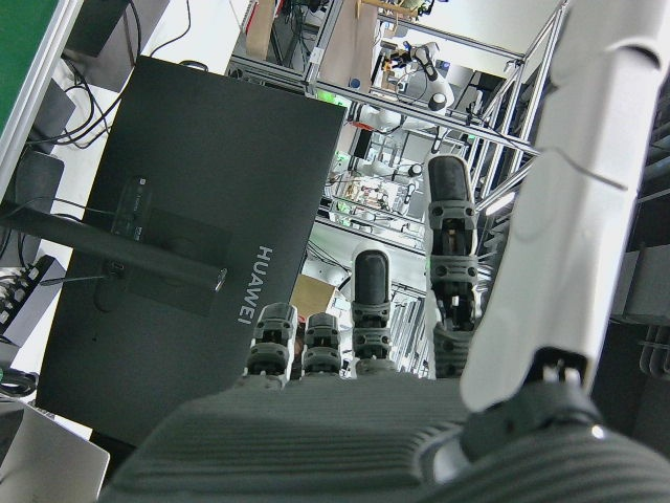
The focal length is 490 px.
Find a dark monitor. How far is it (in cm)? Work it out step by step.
Location: (231, 154)
Edge pixels: (132, 443), (240, 80)
Span in the image = sqrt((240 - 132)^2 + (443 - 80)^2) = 379 px
Real span ≈ 51.8 cm
Depth = focal length * real span / span in the image = 490 * 51.8 / 379 = 67.0 cm
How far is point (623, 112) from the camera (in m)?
0.08
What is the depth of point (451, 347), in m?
0.17
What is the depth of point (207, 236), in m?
0.66
